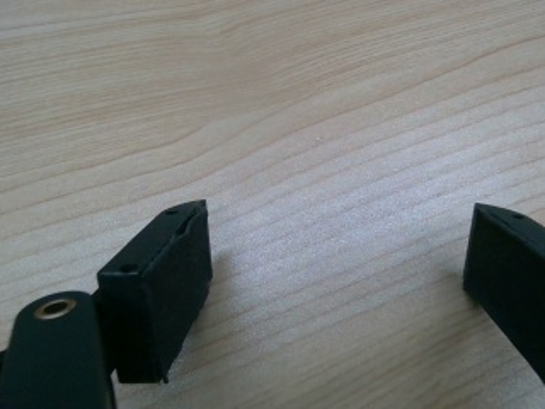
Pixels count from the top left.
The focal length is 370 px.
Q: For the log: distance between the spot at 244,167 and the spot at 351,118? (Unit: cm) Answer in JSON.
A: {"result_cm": 4.3}
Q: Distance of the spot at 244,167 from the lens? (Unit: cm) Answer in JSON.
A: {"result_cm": 12.3}
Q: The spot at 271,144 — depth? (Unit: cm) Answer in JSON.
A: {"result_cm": 12.7}
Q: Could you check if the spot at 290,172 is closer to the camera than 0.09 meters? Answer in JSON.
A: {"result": false}
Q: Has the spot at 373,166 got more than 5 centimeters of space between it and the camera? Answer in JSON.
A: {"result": true}
